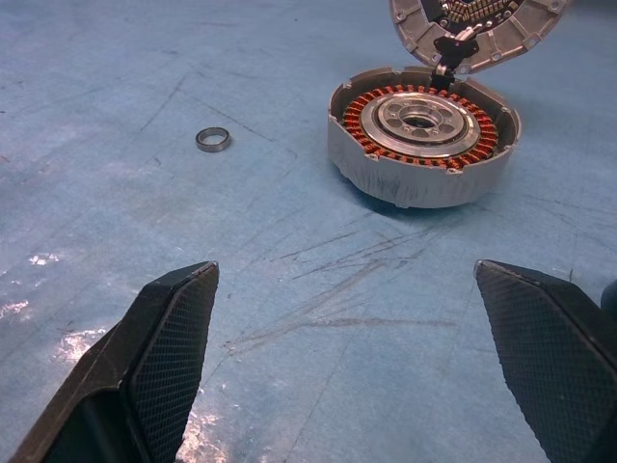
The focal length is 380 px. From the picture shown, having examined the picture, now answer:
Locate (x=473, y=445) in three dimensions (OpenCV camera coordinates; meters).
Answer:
(0.054, 0.070, 0.125)

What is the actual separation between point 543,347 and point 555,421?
0.51 inches

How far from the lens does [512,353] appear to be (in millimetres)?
83

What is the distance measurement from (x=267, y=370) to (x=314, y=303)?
3.4 cm

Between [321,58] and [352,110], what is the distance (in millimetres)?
115

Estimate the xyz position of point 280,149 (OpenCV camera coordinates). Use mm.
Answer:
(-17, -50, 224)

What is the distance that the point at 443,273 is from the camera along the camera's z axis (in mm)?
169

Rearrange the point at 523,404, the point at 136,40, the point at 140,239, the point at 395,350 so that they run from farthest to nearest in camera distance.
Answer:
the point at 136,40 > the point at 140,239 > the point at 395,350 > the point at 523,404

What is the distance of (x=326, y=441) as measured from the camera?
4.94 inches

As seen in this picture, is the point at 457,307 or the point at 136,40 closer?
the point at 457,307

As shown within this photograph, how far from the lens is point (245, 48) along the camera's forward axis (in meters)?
0.306

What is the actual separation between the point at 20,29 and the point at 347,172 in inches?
13.01

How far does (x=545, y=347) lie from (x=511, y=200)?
0.145 metres

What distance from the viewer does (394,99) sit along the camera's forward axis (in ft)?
0.694

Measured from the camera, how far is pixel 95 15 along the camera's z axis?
0.345 m

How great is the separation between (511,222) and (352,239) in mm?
81

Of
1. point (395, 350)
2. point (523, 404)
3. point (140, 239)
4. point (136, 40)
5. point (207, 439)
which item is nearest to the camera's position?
point (523, 404)

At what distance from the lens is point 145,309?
0.240ft

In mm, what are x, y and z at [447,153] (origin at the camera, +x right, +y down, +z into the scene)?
(67, -39, 183)

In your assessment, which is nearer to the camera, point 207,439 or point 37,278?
point 207,439

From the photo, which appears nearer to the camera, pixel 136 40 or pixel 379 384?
pixel 379 384

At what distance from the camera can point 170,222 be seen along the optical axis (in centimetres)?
18.7

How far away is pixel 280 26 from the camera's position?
33.3cm
